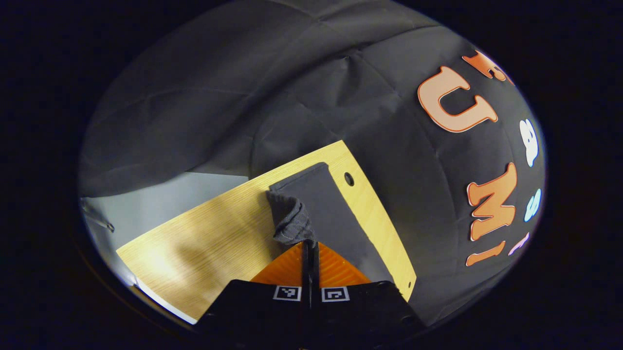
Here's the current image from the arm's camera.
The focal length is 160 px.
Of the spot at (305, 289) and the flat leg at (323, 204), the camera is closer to the spot at (305, 289).
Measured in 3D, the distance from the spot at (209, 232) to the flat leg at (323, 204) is 28.9cm.
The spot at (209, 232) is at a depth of 19.4cm.
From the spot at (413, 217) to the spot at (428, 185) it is 20.0cm.
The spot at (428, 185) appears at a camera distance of 53.7cm.
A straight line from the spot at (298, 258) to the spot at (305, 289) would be 3.8cm long.
